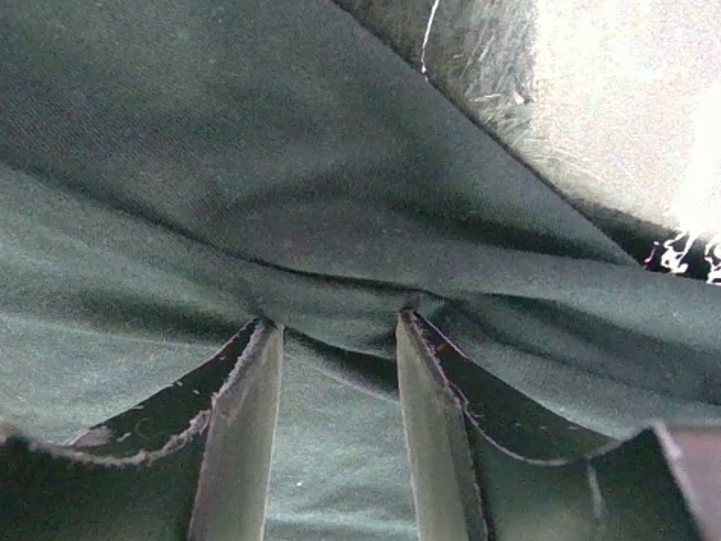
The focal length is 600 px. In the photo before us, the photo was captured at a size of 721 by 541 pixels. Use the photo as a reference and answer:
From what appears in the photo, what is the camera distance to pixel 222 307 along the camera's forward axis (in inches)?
5.40

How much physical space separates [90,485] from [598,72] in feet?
0.383

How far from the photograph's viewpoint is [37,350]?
14.0 centimetres

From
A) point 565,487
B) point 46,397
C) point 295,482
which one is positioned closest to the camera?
point 565,487

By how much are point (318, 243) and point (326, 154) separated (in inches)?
0.78

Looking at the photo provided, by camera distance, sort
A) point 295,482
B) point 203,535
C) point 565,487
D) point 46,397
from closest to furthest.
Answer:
point 565,487
point 203,535
point 46,397
point 295,482

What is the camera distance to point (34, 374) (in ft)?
0.476

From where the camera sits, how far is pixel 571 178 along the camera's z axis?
0.137 metres

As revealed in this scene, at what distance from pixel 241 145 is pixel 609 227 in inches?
3.65

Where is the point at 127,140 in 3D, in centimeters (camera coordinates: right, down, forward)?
(-4.4, -2.5, 11.1)

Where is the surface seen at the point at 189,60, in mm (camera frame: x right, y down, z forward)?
(-30, -38, 104)

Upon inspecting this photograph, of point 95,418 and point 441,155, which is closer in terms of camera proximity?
point 441,155

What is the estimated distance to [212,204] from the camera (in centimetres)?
12.1

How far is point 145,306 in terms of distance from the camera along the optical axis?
135mm

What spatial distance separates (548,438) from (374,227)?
67 millimetres

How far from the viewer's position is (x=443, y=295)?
14.4 centimetres

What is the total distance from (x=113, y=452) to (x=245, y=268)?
6.4 centimetres

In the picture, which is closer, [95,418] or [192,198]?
[192,198]

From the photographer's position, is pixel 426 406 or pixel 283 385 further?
pixel 283 385

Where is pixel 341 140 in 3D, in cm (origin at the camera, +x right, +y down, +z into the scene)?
(-0.4, -2.6, 11.8)

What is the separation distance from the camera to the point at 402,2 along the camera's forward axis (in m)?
0.105

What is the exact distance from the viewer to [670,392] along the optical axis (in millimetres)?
176

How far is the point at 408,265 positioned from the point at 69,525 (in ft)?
0.317
